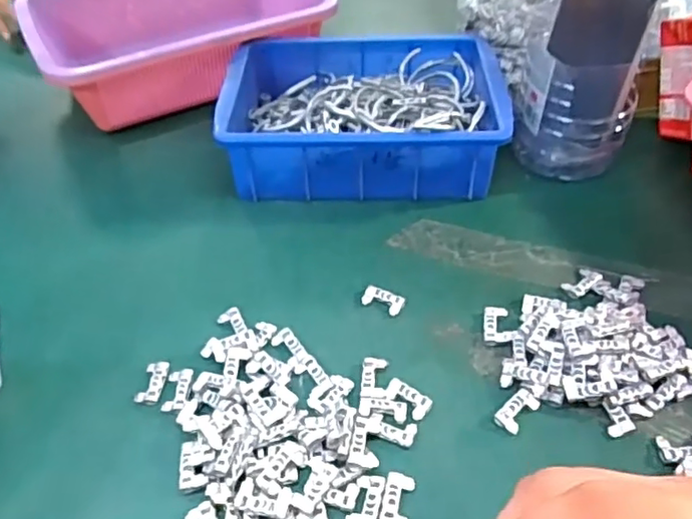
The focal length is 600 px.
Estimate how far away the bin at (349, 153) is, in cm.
56.5
